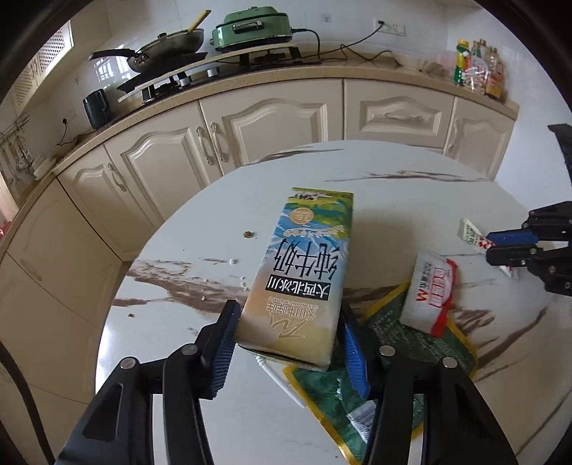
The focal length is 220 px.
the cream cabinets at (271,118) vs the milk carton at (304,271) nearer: milk carton
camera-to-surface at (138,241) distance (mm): 855
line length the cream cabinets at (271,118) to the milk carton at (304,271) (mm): 540
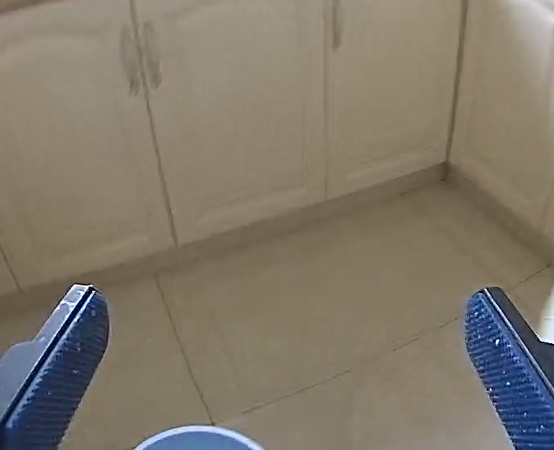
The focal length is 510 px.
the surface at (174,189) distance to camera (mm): 1242
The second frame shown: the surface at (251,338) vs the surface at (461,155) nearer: surface at (251,338)
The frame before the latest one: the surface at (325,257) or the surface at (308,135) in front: surface at (325,257)
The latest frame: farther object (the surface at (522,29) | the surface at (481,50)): surface at (481,50)
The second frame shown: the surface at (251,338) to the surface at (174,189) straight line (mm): 411
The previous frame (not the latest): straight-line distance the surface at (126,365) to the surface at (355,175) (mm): 202
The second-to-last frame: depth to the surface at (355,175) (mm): 181
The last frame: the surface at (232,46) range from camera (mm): 1075
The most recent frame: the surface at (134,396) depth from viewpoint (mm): 1069
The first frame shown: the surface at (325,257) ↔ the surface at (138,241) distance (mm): 1021
